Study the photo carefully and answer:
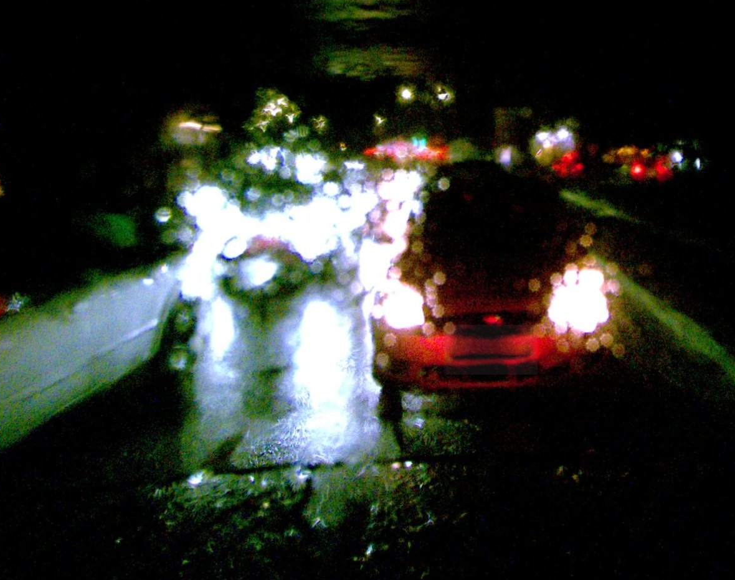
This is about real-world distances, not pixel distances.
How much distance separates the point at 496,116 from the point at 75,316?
38839 mm

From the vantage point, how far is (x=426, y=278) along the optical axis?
13.4 ft

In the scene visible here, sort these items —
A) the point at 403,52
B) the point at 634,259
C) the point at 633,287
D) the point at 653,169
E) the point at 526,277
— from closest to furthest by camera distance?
the point at 526,277 < the point at 633,287 < the point at 634,259 < the point at 403,52 < the point at 653,169

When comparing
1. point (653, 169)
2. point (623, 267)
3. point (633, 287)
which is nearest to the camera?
point (633, 287)

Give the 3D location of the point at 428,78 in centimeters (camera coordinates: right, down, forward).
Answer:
(228, -826, 2162)

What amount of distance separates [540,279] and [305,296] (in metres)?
4.87

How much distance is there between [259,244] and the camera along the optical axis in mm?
8685

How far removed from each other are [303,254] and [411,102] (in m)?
72.8

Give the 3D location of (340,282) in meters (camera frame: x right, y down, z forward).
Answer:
(-0.38, -0.12, 8.79)

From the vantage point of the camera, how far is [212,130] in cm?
2592

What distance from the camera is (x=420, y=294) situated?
12.8ft

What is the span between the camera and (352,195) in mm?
11465

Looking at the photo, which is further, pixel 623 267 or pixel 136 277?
pixel 623 267

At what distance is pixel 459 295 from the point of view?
150 inches

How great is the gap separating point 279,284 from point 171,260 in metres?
3.85

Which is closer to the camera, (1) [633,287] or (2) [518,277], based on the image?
(2) [518,277]

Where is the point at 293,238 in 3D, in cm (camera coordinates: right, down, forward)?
(-105, -77, 871)

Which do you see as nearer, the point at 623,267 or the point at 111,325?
the point at 111,325

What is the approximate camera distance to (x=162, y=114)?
2246 cm

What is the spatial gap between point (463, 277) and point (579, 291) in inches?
32.4

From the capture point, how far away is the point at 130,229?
4734mm

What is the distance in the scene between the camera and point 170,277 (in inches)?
190

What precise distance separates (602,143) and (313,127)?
125 ft
